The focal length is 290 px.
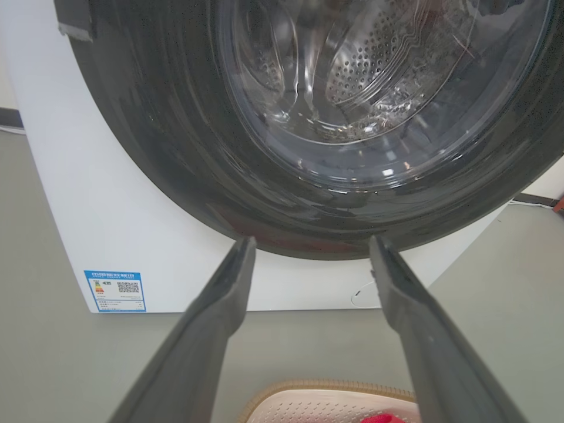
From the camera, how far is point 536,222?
911 mm

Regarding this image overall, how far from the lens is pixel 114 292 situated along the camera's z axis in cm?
41.9

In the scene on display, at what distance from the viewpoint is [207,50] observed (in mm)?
221

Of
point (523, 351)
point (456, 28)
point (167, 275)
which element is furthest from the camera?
point (523, 351)

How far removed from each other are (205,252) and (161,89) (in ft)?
0.705

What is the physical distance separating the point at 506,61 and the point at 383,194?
189mm

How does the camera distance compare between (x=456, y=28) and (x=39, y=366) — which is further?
(x=39, y=366)

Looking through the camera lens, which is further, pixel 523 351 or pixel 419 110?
pixel 523 351

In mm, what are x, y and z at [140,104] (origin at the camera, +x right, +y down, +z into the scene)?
(-106, -81, 221)

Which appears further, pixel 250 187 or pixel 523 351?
pixel 523 351

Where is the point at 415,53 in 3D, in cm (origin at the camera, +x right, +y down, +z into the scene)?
(14.2, -17.0, 28.3)

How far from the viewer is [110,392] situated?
41.0cm

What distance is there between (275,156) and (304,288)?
267mm

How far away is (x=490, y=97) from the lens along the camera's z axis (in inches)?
11.14

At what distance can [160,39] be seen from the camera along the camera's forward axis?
7.87 inches

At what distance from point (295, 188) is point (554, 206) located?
1.270m

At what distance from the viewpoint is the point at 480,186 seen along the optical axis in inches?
12.74

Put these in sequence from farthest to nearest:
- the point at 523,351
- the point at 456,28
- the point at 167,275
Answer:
the point at 523,351 > the point at 167,275 > the point at 456,28

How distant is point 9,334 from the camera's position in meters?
0.441

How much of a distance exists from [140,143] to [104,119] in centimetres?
2.8

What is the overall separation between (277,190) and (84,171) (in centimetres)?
18.0

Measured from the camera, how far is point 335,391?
33.8cm

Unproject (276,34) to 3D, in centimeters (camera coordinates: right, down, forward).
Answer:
(-0.5, -15.8, 24.8)
